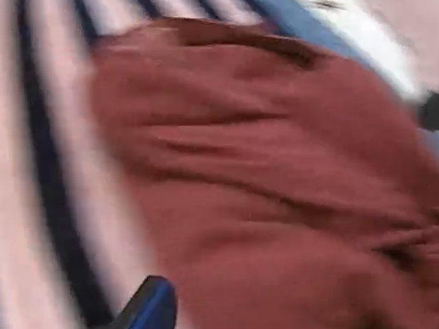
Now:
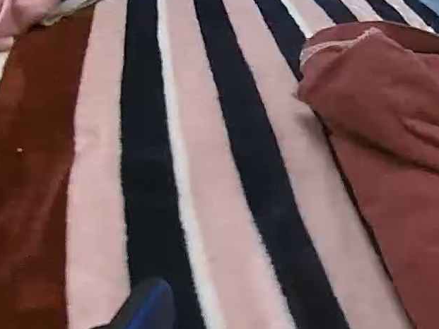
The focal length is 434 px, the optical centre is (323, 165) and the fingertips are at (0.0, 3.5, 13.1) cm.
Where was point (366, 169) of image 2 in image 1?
[147, 181]
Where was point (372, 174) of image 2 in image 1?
[145, 186]
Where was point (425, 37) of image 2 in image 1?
[211, 28]
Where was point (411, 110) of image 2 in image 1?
[166, 116]
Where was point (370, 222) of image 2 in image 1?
[151, 236]
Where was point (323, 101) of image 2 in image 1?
[104, 115]
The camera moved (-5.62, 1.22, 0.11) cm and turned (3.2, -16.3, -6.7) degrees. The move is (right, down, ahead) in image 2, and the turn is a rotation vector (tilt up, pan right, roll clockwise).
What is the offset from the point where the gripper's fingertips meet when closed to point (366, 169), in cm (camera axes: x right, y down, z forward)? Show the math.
Match in image 1: (147, 181)
Lens distortion: too large to triangulate
Depth ≈ 25.8 cm
Right of the camera = (x - centre x) * depth / focal length = (366 - 323) * 25.8 / 434 = 2.6 cm
Down from the camera = (y - centre y) * depth / focal length = (169 - 165) * 25.8 / 434 = 0.2 cm
Offset = (right, down, depth) - fingertips = (2.6, 0.2, 25.8) - (0.0, 3.5, 13.1) = (2.6, -3.3, 12.7) cm
If I closed now, would that point be between the fingertips? no
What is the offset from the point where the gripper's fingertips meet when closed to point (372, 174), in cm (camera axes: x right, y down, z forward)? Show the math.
Match in image 1: (145, 186)
Lens distortion: too large to triangulate
Depth ≈ 25.4 cm
Right of the camera = (x - centre x) * depth / focal length = (372 - 323) * 25.4 / 434 = 2.9 cm
Down from the camera = (y - centre y) * depth / focal length = (174 - 165) * 25.4 / 434 = 0.5 cm
Offset = (right, down, depth) - fingertips = (2.9, 0.5, 25.4) - (0.0, 3.5, 13.1) = (2.9, -3.0, 12.3) cm
If I closed now, would that point be between the fingertips? no
